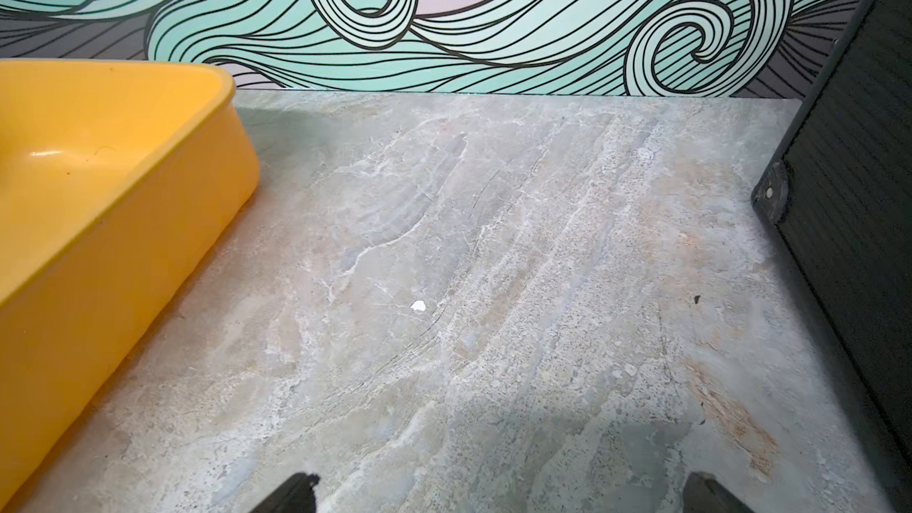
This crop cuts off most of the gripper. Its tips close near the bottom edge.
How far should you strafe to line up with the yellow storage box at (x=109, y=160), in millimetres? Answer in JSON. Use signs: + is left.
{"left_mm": 330}
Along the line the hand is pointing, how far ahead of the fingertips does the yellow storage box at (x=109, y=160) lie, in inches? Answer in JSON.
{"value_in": 10.2}
